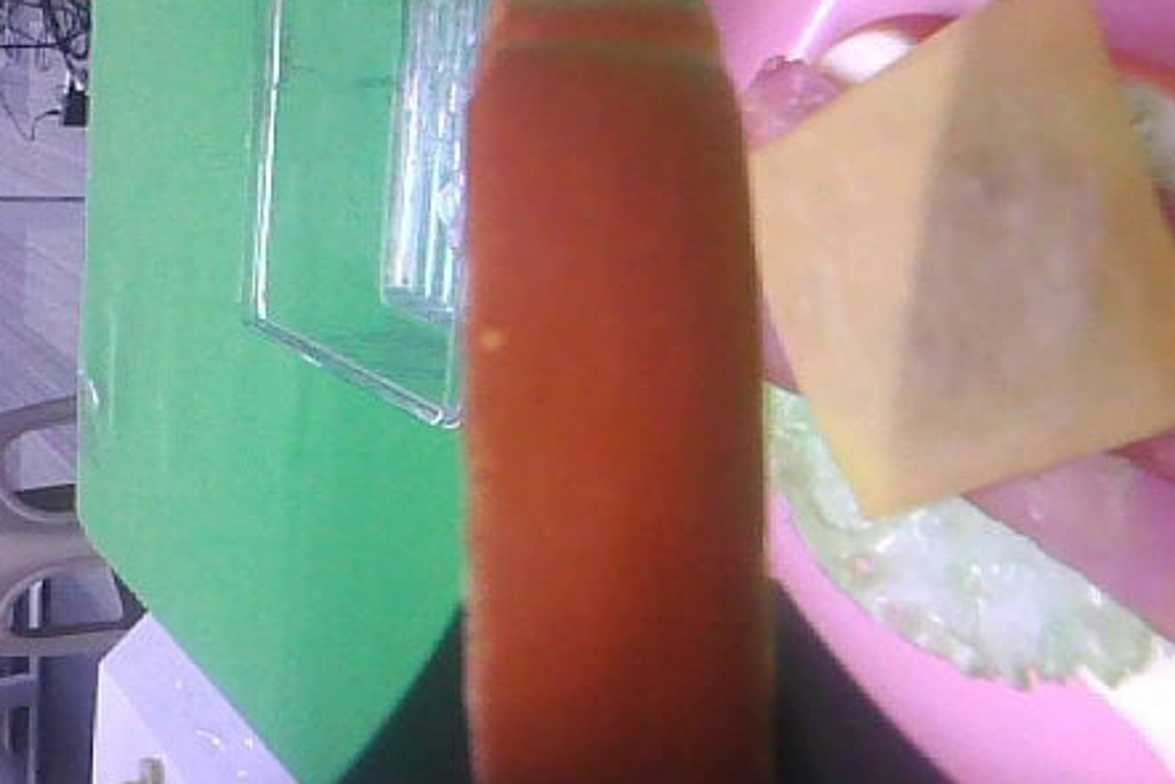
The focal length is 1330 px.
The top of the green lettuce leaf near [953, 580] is two centimetres above the tabletop.
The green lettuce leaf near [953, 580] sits twenty-five centimetres from the camera.
